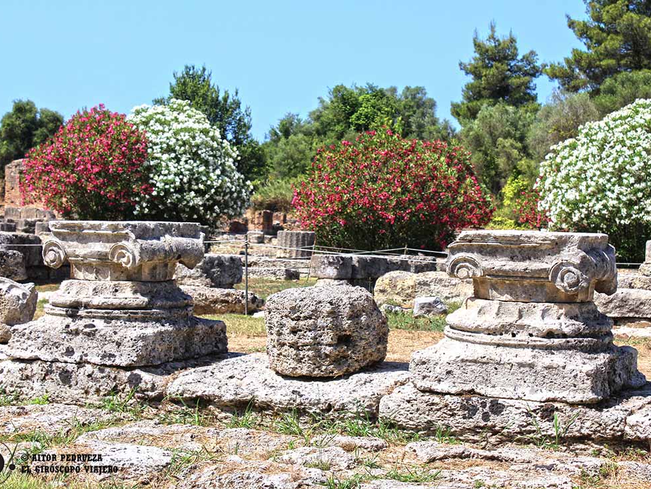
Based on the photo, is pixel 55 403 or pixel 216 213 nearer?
pixel 55 403

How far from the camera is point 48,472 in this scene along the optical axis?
4422 millimetres

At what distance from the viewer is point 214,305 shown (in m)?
11.7

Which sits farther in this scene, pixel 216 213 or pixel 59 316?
pixel 216 213

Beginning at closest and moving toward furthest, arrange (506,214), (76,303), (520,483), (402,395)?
(520,483) → (402,395) → (76,303) → (506,214)

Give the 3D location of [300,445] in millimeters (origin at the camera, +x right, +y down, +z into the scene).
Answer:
(-140, 1115, 4717)

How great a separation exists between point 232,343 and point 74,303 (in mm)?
3284

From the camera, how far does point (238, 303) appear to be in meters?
11.9

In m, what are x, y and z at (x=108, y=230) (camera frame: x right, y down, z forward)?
(-1.46, -0.09, 5.76)

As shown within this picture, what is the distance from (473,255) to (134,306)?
7.56 feet

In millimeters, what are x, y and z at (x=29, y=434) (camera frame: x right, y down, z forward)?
(-1725, 1107, 4985)

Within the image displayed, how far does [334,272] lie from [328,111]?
29.4m

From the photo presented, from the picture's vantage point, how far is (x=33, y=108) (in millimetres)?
43772

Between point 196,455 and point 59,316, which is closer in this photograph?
point 196,455

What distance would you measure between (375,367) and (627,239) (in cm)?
1203

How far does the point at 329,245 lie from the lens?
19.1m

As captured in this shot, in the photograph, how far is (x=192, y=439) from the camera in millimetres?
4862

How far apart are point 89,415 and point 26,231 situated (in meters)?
18.7

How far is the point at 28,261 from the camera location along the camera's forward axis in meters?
14.7

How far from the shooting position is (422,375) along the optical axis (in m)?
4.83

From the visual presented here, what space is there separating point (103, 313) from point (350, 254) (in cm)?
870

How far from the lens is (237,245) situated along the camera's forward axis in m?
22.8

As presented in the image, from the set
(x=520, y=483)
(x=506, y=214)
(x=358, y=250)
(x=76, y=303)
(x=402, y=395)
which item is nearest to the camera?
(x=520, y=483)
